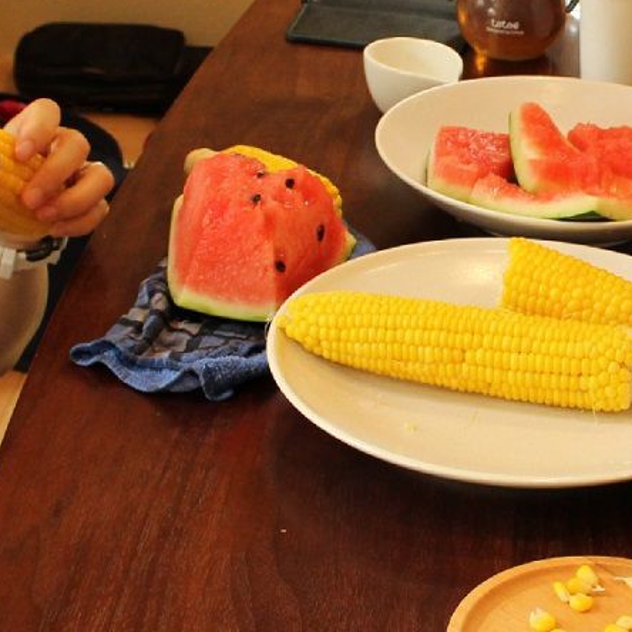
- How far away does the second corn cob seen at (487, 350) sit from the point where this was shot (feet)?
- 3.4ft.
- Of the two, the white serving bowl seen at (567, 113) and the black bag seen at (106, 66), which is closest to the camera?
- The white serving bowl.
